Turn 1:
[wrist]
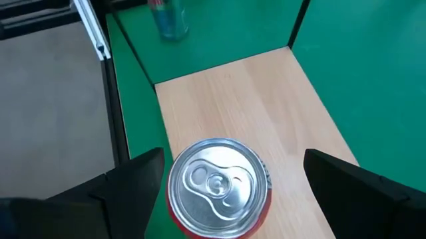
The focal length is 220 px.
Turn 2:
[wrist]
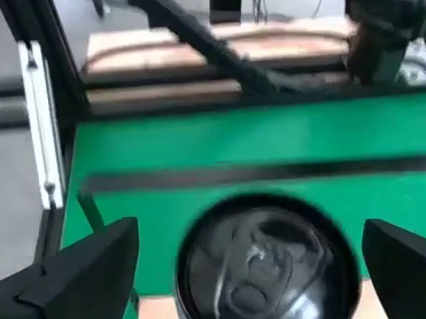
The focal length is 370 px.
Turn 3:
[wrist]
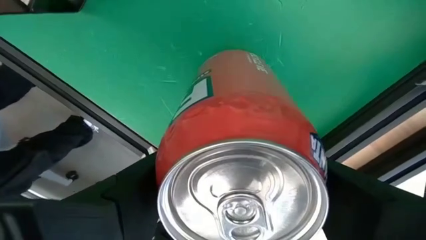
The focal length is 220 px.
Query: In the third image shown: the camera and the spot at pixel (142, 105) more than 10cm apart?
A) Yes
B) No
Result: A) Yes
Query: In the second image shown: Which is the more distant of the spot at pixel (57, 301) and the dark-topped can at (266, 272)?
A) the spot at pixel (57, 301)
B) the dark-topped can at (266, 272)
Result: B) the dark-topped can at (266, 272)
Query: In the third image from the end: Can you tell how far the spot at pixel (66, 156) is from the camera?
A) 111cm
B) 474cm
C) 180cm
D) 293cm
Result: A) 111cm
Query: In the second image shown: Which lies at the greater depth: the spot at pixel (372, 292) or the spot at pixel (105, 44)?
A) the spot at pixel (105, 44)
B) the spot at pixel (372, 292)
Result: A) the spot at pixel (105, 44)
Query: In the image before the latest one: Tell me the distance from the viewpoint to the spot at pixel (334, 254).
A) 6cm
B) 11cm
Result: B) 11cm
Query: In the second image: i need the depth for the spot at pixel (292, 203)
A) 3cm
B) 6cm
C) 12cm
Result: C) 12cm
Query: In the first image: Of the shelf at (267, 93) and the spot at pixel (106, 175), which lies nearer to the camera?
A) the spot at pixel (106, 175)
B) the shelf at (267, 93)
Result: A) the spot at pixel (106, 175)
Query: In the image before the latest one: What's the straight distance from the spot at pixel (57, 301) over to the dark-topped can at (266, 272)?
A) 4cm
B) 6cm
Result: B) 6cm
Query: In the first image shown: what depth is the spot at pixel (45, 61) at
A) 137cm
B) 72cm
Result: A) 137cm
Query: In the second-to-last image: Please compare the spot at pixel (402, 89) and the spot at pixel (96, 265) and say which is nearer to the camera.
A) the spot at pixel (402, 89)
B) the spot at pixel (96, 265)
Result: B) the spot at pixel (96, 265)
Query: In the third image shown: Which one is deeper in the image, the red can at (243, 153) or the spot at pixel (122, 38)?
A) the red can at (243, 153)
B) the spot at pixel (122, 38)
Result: B) the spot at pixel (122, 38)
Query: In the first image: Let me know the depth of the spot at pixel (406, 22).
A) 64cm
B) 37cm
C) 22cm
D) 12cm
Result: B) 37cm
